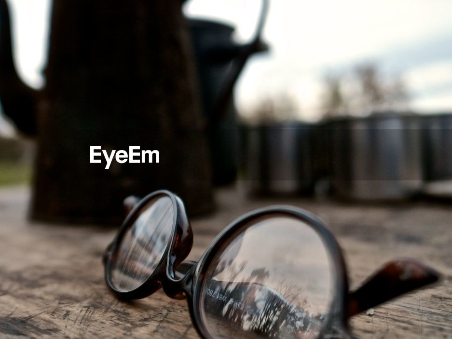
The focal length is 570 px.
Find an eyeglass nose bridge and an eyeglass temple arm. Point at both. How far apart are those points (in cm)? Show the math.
Eyeglass nose bridge: at (179, 279), depth: about 20.8 cm
Eyeglass temple arm: at (390, 284), depth: about 16.8 cm
Offset across the image: about 6.2 cm
Depth offset = 20.8 - 16.8 = 4.0 cm
Distance = sqrt(offset across the image^2 + depth offset^2) = sqrt(6.2^2 + 4.0^2) = 7.4 cm
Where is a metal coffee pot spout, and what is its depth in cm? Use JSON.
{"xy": [6, 67], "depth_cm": 46.1}
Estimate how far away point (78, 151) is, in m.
0.391
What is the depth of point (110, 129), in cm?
38.6
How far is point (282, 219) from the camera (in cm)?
19.6
